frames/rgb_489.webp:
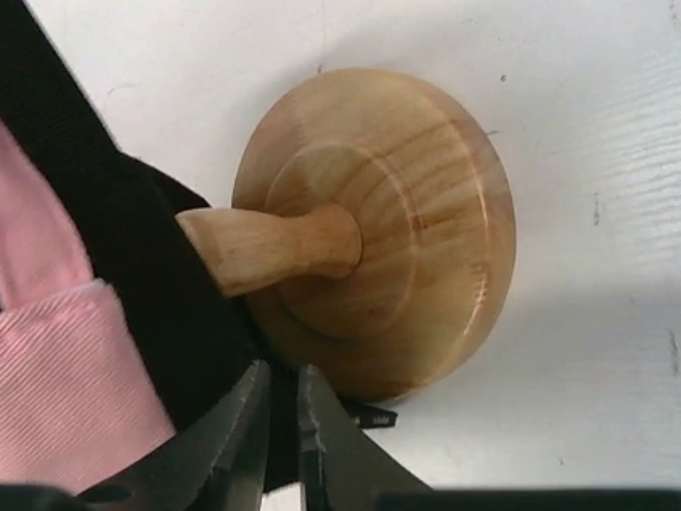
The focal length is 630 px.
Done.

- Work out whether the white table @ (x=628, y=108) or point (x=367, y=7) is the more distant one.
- point (x=367, y=7)
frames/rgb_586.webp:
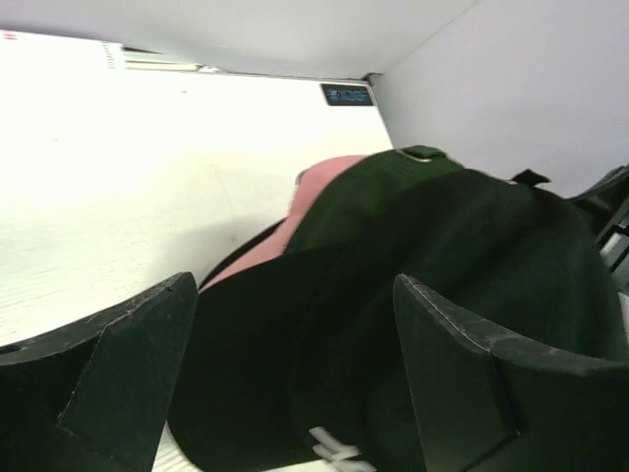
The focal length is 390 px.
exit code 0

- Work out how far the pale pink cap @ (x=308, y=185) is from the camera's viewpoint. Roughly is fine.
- roughly 257 mm
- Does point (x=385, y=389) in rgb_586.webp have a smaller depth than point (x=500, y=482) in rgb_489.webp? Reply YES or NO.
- YES
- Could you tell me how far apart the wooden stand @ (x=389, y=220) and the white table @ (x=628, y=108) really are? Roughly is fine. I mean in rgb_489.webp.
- roughly 101 mm
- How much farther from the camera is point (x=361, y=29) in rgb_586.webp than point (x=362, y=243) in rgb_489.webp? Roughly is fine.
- 202 mm
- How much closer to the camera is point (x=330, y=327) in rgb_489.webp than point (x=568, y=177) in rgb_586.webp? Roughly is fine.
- 187 mm
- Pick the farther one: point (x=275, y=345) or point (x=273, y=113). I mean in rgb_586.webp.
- point (x=273, y=113)
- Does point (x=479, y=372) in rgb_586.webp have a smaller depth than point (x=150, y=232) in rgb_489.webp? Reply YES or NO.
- YES
